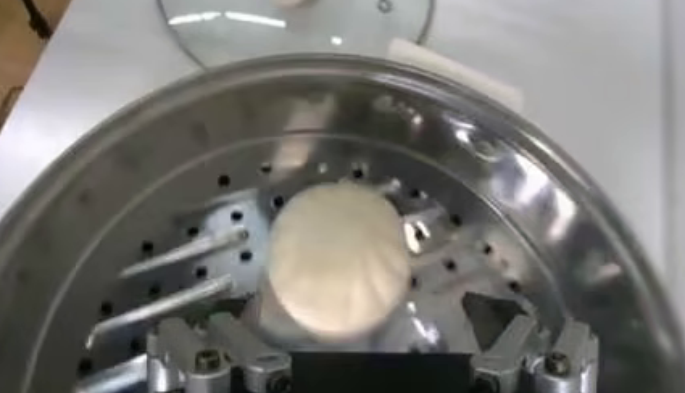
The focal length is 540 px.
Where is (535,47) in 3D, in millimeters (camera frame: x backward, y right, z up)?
(-560, 204, 157)

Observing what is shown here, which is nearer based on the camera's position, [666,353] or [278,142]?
[666,353]

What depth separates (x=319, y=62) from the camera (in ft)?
0.84

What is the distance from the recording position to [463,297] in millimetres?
282

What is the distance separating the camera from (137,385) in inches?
10.18

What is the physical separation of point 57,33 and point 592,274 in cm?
48.5

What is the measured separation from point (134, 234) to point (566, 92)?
0.45 meters

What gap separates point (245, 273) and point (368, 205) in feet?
0.25

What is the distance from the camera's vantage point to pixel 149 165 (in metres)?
0.27

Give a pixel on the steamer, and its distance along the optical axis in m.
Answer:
(36, 258), 0.228 m

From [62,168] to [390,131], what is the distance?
0.17 m

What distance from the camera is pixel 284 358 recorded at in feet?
0.51

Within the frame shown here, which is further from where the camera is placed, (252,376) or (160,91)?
(160,91)

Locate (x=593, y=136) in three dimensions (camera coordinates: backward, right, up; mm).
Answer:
(-538, 254, 61)

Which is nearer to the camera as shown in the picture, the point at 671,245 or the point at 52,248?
the point at 52,248

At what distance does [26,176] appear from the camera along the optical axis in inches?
17.12

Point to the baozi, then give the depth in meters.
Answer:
[334,258], 0.250 meters

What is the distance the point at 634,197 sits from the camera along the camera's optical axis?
0.52m

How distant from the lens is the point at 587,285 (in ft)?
0.84
